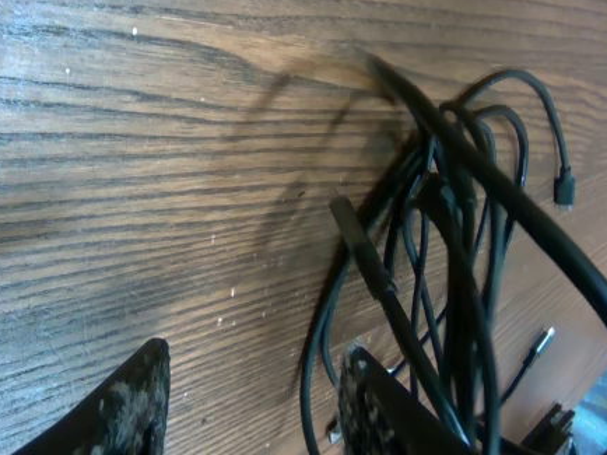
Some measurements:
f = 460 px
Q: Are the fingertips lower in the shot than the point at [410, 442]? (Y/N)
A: N
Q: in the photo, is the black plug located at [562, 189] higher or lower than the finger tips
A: higher
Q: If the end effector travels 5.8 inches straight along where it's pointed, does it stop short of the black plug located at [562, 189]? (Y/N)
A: Y
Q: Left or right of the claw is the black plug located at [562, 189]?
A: right
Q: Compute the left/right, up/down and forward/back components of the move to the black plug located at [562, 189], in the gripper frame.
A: right 9.0 inches, down 2.7 inches and forward 9.5 inches
